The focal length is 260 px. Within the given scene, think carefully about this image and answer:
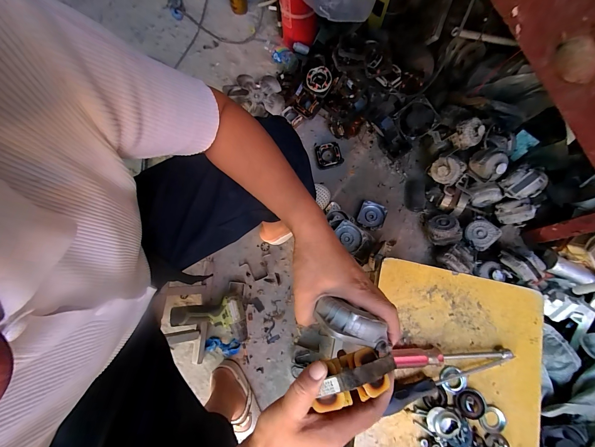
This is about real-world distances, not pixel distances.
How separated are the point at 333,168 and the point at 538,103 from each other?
61.3cm

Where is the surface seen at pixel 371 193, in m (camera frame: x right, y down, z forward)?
(0.245, -0.101, 0.880)

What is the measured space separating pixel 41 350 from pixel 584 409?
1.031 m

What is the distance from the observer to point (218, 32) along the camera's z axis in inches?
40.48

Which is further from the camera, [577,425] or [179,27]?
[179,27]

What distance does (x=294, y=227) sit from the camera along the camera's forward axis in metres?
0.294

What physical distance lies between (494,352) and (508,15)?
45.5 centimetres

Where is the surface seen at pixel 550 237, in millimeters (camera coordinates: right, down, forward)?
(664, 36, 694)

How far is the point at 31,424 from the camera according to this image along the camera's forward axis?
0.196 m

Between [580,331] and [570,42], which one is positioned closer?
[570,42]

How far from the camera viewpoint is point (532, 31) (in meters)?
0.332

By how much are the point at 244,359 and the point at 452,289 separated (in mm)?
617

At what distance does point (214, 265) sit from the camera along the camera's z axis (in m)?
0.818

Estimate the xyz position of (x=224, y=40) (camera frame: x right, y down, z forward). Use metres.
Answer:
(-0.281, -0.698, 1.013)

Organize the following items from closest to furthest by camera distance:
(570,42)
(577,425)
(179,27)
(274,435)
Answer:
1. (274,435)
2. (570,42)
3. (577,425)
4. (179,27)

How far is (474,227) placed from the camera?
2.541 ft

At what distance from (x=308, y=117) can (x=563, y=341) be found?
940 millimetres

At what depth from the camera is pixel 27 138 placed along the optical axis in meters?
0.156

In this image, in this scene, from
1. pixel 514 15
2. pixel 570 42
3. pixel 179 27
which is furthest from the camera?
pixel 179 27

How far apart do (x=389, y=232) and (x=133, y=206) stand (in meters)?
0.718

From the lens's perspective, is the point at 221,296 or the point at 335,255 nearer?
the point at 335,255

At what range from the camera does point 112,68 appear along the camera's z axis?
185mm

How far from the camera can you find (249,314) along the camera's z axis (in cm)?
79.5
